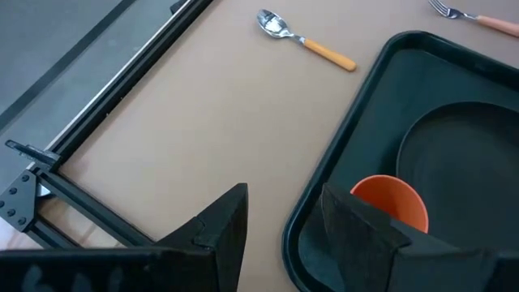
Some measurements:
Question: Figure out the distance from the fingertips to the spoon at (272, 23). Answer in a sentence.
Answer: From the end effector fingertips to the spoon it is 41.7 cm.

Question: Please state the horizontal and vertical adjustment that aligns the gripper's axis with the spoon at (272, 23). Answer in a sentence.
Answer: The sideways and vertical offset from the gripper's axis to the spoon at (272, 23) is 0.8 cm right and 10.5 cm up.

